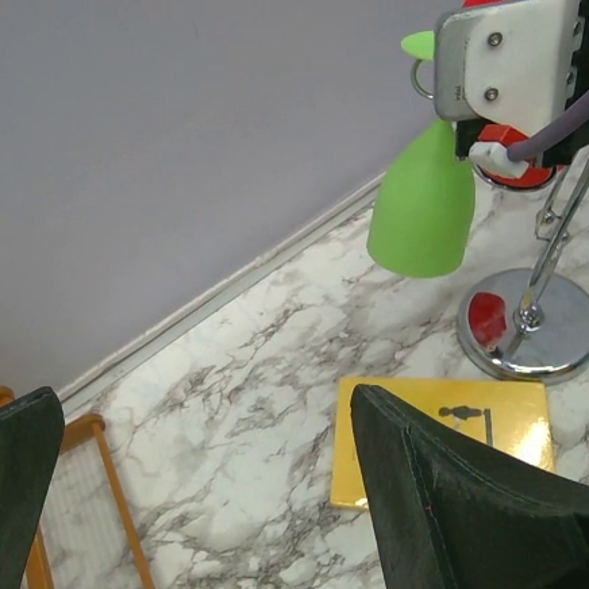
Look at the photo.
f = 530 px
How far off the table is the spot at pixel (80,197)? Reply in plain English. It's 23.9 cm up.
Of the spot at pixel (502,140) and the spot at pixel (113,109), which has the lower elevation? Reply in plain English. The spot at pixel (113,109) is lower.
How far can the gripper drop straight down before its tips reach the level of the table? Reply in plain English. The tips are 45.9 cm up.
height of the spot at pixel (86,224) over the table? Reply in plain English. It's 20.6 cm up.
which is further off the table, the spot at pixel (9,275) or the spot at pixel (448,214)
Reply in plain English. It's the spot at pixel (448,214).
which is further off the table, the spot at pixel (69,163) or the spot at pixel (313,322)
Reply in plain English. The spot at pixel (69,163) is higher.
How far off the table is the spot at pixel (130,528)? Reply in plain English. It's 2.5 cm up.
